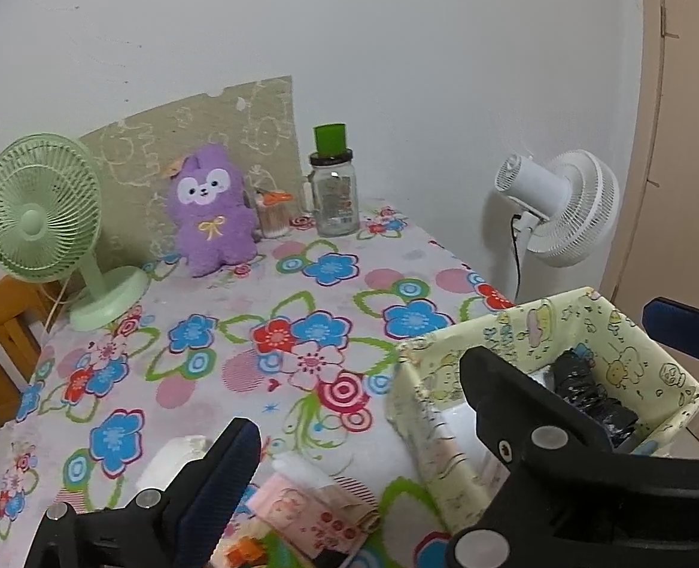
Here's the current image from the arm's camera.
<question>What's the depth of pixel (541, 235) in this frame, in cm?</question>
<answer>74.0 centimetres</answer>
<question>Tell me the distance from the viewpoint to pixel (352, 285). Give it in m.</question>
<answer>0.498 metres</answer>
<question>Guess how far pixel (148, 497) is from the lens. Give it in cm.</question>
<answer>7.2 centimetres</answer>
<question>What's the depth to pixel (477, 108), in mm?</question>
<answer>734 millimetres</answer>
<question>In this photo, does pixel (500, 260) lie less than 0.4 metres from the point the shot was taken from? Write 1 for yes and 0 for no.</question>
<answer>0</answer>
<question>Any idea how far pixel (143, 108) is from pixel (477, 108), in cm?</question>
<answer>68.5 centimetres</answer>
